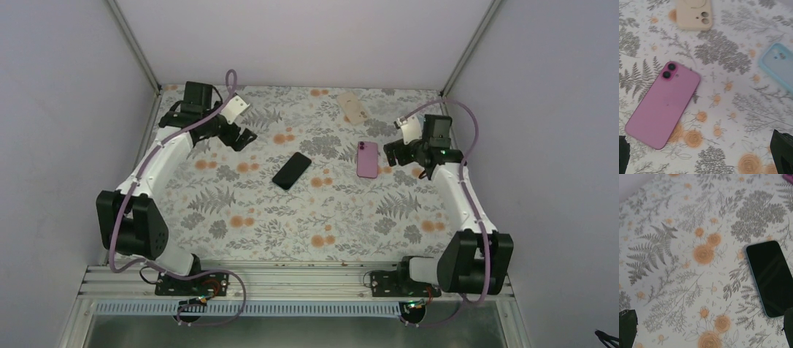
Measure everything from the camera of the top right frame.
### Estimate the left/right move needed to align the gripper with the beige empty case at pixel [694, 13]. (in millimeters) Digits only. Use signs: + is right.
-22

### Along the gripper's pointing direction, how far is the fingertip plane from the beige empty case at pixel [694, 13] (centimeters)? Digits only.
29.7

